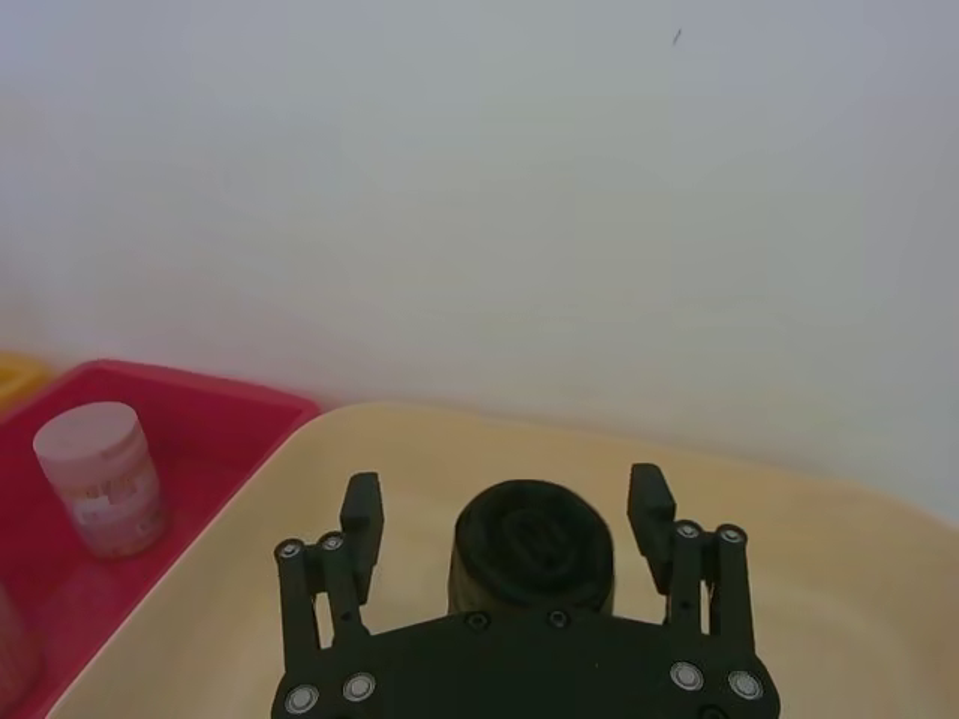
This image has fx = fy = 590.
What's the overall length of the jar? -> 0.090 metres
